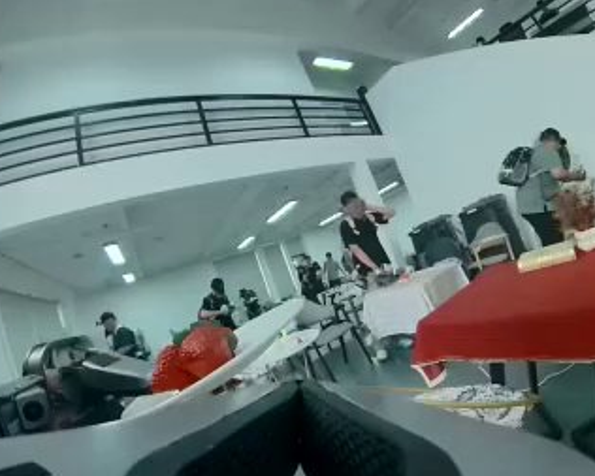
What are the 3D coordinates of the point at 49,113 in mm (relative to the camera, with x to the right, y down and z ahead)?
(-2933, -1490, 2606)

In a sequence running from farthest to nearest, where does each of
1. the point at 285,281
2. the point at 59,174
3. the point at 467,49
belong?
the point at 285,281 > the point at 467,49 > the point at 59,174

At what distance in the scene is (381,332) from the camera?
235.4 centimetres

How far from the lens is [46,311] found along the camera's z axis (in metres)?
4.64

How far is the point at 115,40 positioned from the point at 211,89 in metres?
1.70

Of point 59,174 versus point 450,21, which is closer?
point 59,174

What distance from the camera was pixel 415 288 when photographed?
1.98m

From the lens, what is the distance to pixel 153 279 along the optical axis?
582.8 cm

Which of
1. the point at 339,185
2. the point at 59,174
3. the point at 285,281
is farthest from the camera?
the point at 285,281

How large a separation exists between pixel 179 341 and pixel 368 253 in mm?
2553

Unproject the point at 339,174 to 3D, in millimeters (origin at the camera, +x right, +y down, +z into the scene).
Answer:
(720, -1096, 4754)

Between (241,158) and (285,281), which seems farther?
(285,281)

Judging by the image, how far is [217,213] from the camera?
15.367 feet

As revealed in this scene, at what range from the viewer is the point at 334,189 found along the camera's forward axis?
520.1 centimetres

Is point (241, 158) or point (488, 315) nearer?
point (488, 315)

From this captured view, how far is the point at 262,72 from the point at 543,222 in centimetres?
438.5

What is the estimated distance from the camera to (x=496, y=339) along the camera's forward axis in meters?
0.69

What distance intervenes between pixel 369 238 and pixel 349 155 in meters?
2.04

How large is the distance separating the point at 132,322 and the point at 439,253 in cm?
591.2

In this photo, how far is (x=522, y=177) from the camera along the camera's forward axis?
228.5 cm

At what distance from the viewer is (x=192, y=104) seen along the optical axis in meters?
3.50

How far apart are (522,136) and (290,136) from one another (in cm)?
312.1

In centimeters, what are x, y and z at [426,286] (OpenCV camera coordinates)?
(94.9, 35.8, 196.1)
